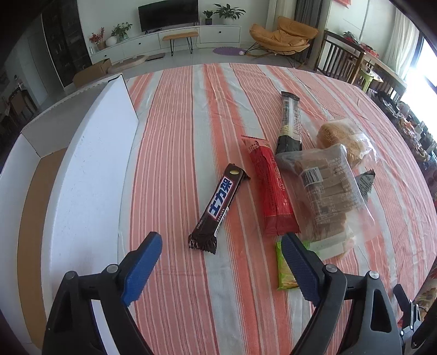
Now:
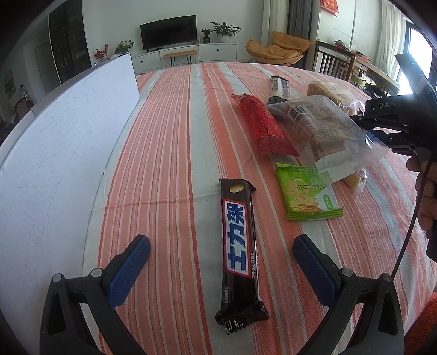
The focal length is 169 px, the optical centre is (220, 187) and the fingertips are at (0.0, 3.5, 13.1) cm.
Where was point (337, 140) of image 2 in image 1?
[338, 221]
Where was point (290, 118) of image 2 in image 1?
[300, 179]
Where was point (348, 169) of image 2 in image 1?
[339, 250]
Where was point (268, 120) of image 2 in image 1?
[279, 192]
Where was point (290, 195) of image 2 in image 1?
[283, 273]
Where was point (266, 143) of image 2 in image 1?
[274, 222]
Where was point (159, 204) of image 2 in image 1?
[178, 276]
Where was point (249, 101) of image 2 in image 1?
[261, 157]
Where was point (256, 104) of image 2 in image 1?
[269, 165]
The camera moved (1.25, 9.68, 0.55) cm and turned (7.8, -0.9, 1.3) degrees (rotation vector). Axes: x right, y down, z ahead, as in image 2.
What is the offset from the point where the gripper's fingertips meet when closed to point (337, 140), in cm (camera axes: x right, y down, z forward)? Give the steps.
In image 1: (338, 221)
Lens distortion: too large to triangulate
Estimated depth ≈ 12.9 cm
Right of the camera ≈ 11.3 cm
Down from the camera ≈ -4.6 cm
Offset = (right, down, depth) − fingertips = (11.3, -4.6, 12.9) − (0.0, 3.5, 13.1) = (11.3, -8.1, -0.2) cm
Between the fingers? no
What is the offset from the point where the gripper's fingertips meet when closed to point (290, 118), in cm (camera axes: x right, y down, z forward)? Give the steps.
In image 1: (300, 179)
Lens distortion: too large to triangulate
Estimated depth ≈ 17.1 cm
Right of the camera ≈ 8.1 cm
Down from the camera ≈ -8.1 cm
Offset = (right, down, depth) − fingertips = (8.1, -8.1, 17.1) − (0.0, 3.5, 13.1) = (8.1, -11.6, 4.0) cm
Between the fingers? no
